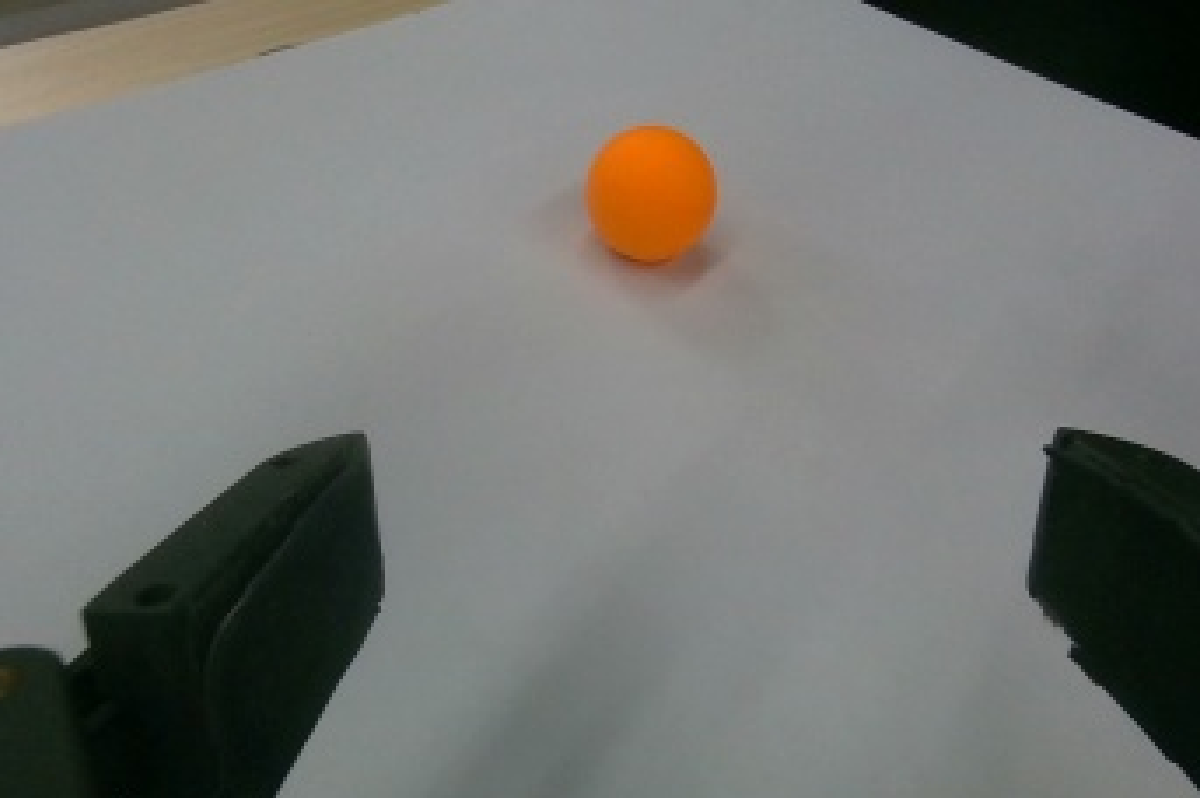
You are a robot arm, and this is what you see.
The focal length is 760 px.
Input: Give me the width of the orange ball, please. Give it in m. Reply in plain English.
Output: Somewhere near 0.038m.
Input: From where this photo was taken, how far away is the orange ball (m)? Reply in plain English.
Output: Somewhere near 0.217m.
